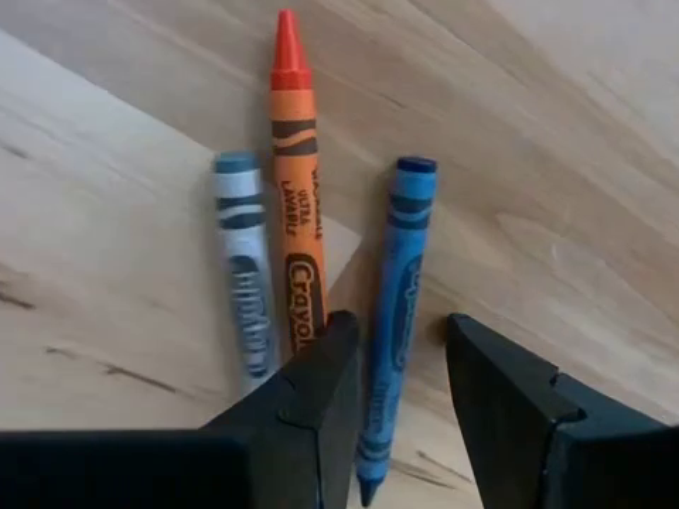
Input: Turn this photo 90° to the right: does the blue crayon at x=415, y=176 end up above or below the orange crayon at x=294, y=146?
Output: below
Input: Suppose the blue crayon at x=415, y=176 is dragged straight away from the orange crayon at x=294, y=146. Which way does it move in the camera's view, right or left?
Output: right
